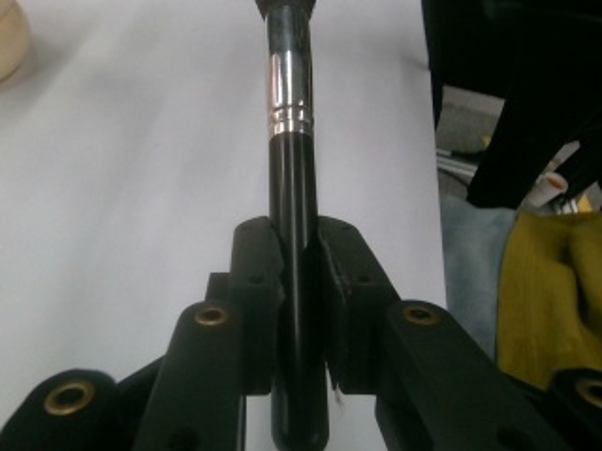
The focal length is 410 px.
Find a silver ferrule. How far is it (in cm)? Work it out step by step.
Location: (288, 21)
Edges: (269, 71), (310, 70)
Apparent size = √((310 − 269)² + (71 − 70)²) = 41 px
Actual size ≈ 1.0 cm
Depth = focal length × actual size / apparent size = 410 × 1.0 / 41 = 10.0 cm
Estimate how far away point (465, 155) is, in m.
1.373
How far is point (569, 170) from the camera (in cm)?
130.2
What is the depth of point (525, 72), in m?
0.384
